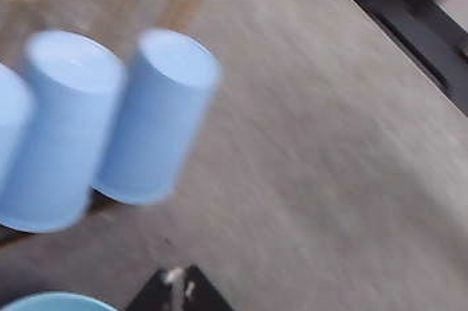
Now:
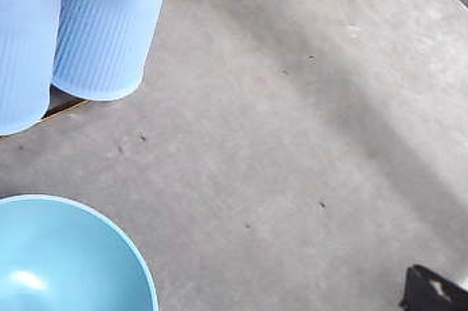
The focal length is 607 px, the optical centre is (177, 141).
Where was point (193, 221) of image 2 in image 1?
out of view
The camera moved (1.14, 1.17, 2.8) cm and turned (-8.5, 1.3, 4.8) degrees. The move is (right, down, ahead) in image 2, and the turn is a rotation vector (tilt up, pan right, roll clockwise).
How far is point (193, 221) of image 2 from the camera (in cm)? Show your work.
In image 1: out of view, so can't triangulate
Depth ≈ 45.2 cm
